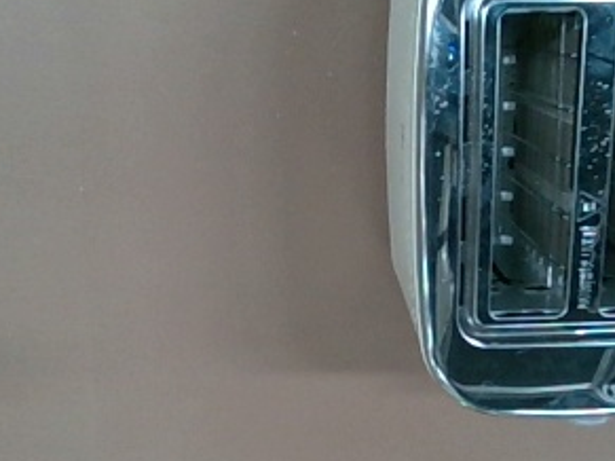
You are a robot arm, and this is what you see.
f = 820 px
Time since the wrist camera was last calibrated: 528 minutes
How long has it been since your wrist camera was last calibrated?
It has been 528 minutes since my wrist camera was last calibrated.
How far from the camera would you say the surface at (556, 3) is, in millimetres? Use a full sentence.
The distance from the camera to the surface at (556, 3) is 346 millimeters.
When you look at this picture and think about how far things are from the camera, which would you say is nearer, the surface at (252, 248) or the toaster at (590, 144)? Use a full sentence.
Comparing how far the surface at (252, 248) and the toaster at (590, 144) are from the camera, the nearer is the toaster at (590, 144).
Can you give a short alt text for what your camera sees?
Overhead view of a toaster on a plain brown surface
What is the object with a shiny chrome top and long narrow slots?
A toaster
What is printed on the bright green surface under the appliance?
The surface is plain brown, not green.
